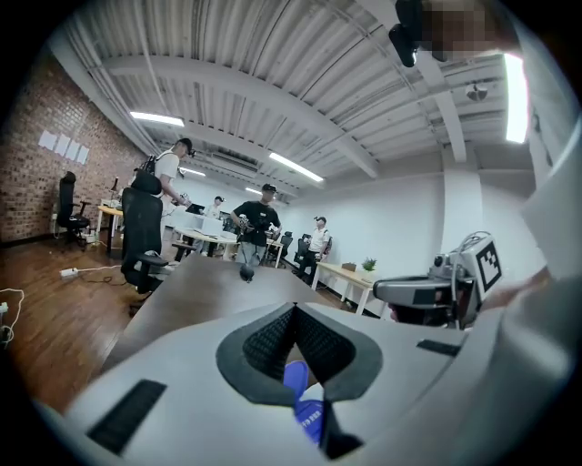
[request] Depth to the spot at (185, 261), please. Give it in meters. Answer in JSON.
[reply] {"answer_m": 0.67}
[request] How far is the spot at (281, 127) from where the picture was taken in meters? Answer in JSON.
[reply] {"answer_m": 2.21}
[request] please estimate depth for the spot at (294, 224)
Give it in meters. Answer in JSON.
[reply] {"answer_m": 5.03}
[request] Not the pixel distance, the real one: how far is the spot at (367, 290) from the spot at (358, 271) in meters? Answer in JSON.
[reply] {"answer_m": 0.96}
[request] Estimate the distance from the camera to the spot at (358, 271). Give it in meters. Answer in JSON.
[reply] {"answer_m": 2.30}
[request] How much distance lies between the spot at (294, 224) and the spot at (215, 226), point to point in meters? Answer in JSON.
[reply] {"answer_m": 3.39}
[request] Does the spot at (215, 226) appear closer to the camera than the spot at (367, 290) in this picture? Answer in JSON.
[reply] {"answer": false}
